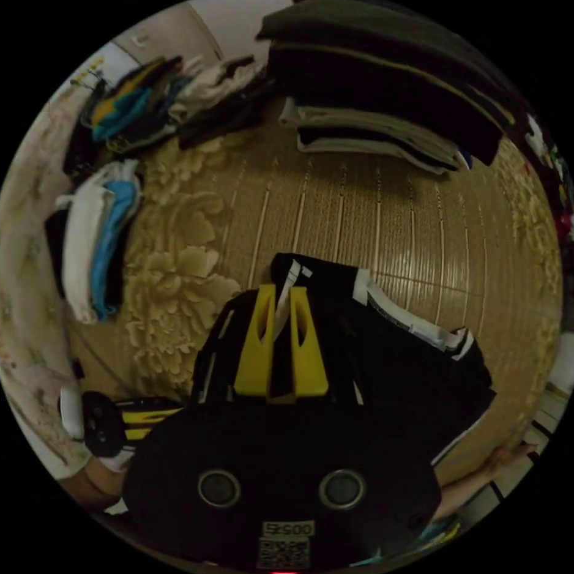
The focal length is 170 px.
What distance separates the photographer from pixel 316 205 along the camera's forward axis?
0.290 m

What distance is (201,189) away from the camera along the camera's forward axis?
1.079ft

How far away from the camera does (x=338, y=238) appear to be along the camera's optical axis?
11.12 inches

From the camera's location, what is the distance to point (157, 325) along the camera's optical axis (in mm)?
343

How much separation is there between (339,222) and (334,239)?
3.3 cm

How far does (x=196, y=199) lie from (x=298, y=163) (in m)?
0.236

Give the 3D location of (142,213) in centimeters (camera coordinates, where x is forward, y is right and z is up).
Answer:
(36.3, -40.8, 21.5)

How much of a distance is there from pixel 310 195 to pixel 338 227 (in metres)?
0.079

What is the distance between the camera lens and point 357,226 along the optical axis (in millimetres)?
276

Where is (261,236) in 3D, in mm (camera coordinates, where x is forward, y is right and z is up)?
(302, -45, 91)

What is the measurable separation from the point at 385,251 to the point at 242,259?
0.837ft

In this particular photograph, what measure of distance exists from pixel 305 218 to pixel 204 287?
233mm

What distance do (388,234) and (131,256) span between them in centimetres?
63.3

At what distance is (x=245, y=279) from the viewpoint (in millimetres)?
305

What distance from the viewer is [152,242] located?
0.351 metres

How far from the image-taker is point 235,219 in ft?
1.020

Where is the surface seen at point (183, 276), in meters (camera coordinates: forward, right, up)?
(0.329, -0.221, 0.025)

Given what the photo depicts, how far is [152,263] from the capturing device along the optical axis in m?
0.348
